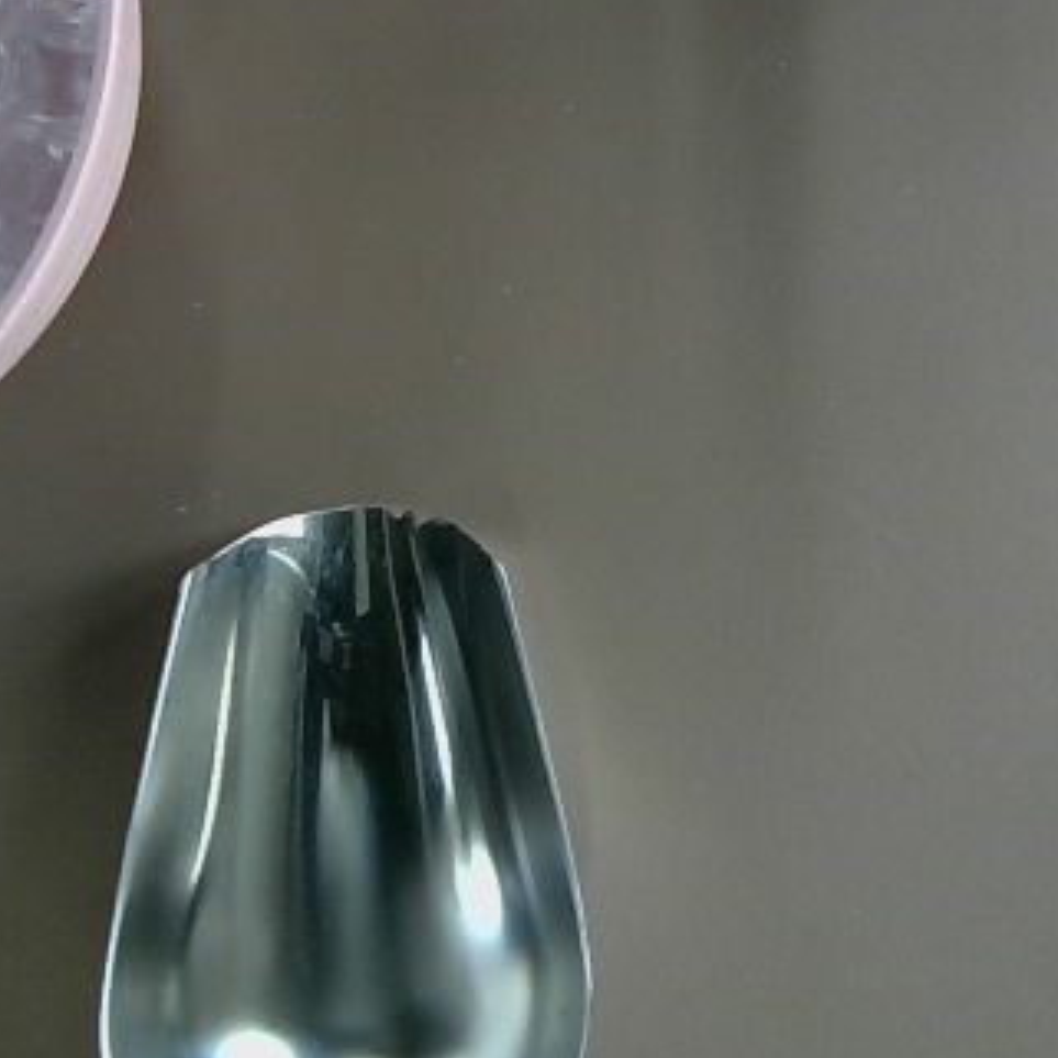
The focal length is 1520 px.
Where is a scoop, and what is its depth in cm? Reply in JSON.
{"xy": [347, 937], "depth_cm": 31.3}
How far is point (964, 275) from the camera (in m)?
0.354
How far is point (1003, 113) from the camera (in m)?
0.357
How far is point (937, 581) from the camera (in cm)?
34.9
